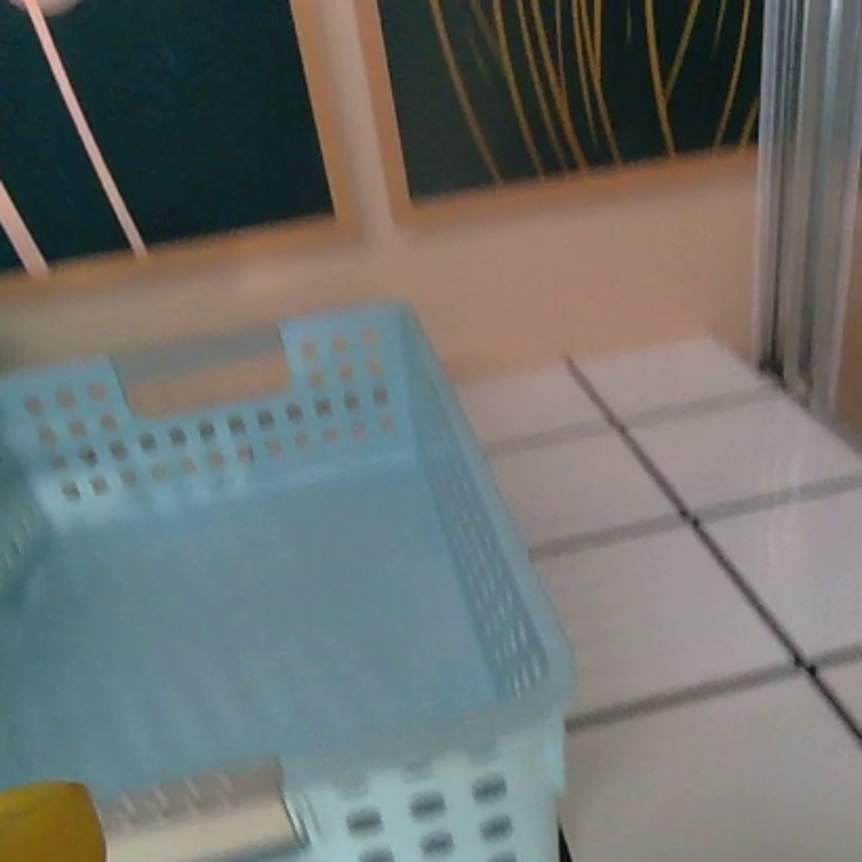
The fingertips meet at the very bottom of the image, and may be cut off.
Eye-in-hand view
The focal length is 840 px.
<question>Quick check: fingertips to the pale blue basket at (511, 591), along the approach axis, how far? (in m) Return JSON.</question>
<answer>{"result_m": 0.120}</answer>
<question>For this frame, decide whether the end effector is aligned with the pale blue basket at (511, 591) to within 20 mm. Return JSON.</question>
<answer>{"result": false}</answer>
